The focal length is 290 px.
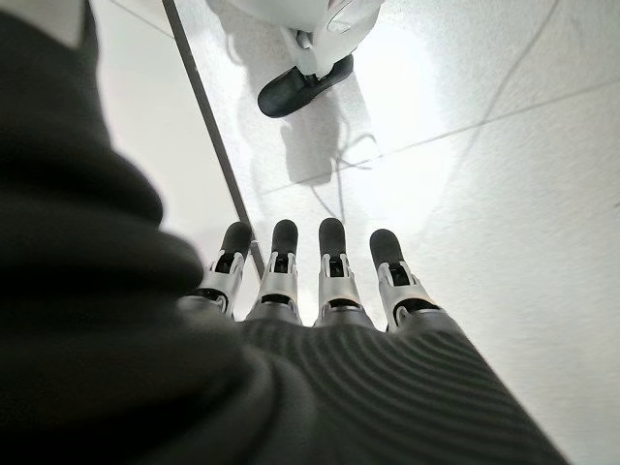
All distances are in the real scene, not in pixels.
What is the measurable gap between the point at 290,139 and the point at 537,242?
471 millimetres

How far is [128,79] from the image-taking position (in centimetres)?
36.7

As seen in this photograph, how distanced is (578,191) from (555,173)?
1.78 inches

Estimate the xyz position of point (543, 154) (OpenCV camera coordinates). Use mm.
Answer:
(412, -125, 456)

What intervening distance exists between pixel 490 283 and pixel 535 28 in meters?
0.410

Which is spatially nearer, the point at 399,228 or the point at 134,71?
the point at 134,71

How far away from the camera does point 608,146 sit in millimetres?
427

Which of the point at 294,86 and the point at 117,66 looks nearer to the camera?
the point at 117,66

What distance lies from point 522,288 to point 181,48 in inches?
28.87

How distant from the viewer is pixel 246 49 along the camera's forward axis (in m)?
0.568

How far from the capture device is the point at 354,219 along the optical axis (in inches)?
22.41

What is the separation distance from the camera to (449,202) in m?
0.510

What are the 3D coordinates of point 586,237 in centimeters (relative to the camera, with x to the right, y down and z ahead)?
(48.9, 0.8, 46.0)

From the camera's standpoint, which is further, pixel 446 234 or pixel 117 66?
pixel 446 234

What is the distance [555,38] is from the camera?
1.379 feet

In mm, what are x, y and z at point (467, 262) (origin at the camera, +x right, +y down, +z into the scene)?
(329, 52, 522)

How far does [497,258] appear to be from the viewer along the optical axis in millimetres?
505

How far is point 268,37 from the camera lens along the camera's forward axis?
550 mm

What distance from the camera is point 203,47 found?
583 millimetres

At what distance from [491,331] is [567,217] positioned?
0.232 meters

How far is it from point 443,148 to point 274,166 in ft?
1.019
